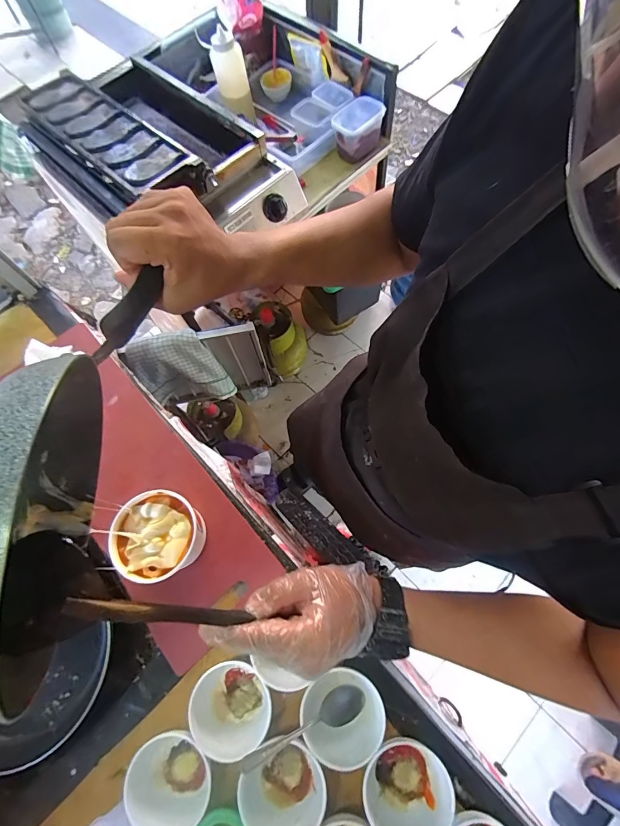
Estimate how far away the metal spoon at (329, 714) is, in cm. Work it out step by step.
Opposite edges: (244, 772), (356, 686)
Physical span parallel to the image plane: about 15.7 cm
Span in the image = sqrt((356 - 244)^2 + (772 - 686)^2) = 141 px
Focal length: about 380 px
Distance = focal length * physical span / span in the image = 380 * 15.7 / 141 = 42.3 cm
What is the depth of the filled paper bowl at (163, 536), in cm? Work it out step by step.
Opposite edges: (107, 536), (206, 536)
Physical span parallel to the image plane: about 13.1 cm
Span in the image = 206 - 107 = 99 px
Distance = focal length * physical span / span in the image = 380 * 13.1 / 99 = 50.3 cm
